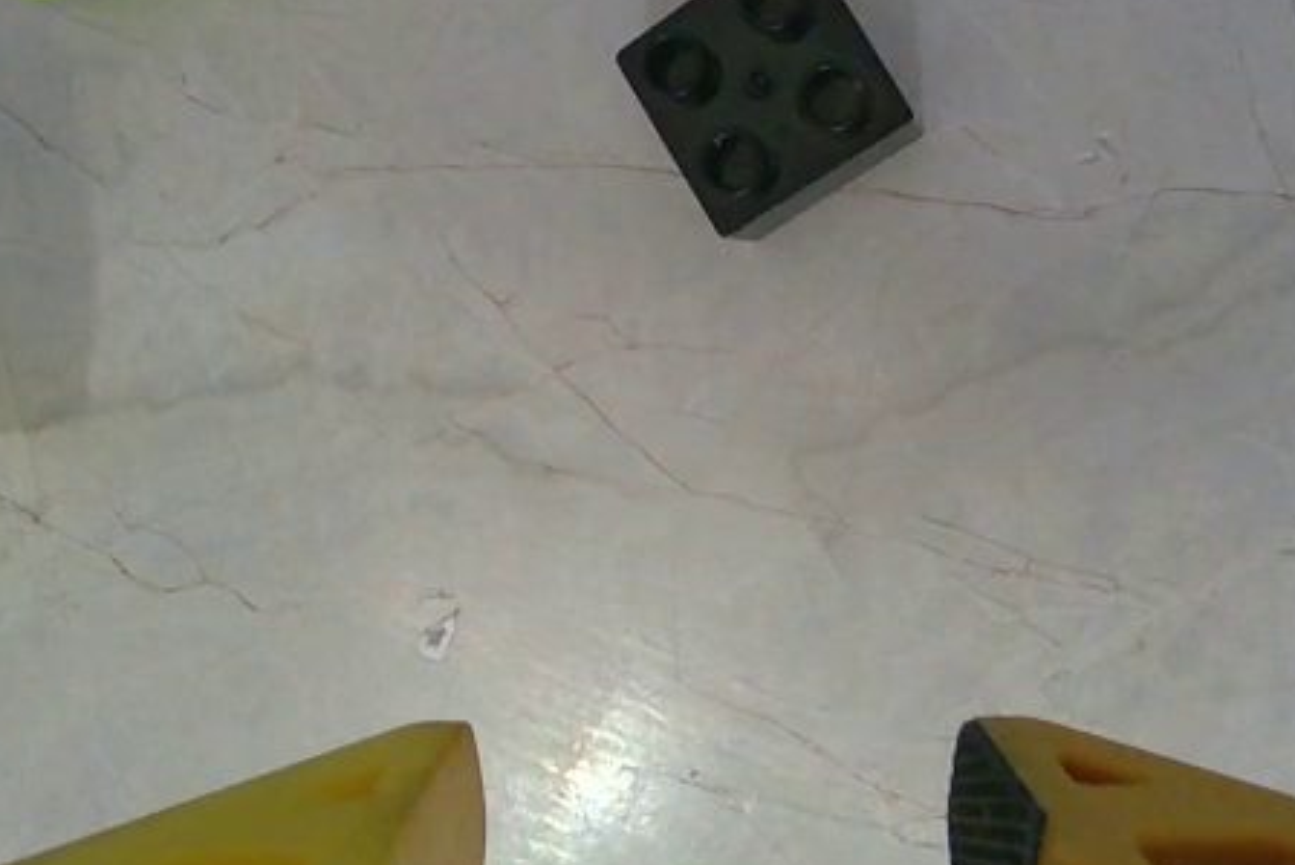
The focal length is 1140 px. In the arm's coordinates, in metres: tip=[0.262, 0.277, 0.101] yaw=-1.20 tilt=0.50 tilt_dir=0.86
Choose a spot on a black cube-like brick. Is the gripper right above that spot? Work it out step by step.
Black cube-like brick: at (770, 82)
Where the gripper would land: (856, 563)
Offset right in the picture ~ -0.008 m
Offset up in the picture ~ 0.071 m
Picture right, in the arm's axes = (cos(yaw), sin(yaw)) = (cos(-1.20), sin(-1.20)) = (0.362, -0.932)
Picture up, in the arm's axes = (-sin(yaw), cos(yaw)) = (0.932, 0.362)
Move = offset right * picture right + offset up * picture up = -0.008 * (0.362, -0.932) + 0.071 * (0.932, 0.362) = (0.063, 0.033) m
New position = tip + move = (0.262, 0.277) + (0.063, 0.033) = (0.325, 0.310) m
Distance to move = sqrt(0.063**2 + 0.033**2) = 0.071 m
Lined up (within 0.02 m)? 0.071 >= 0.02, so no
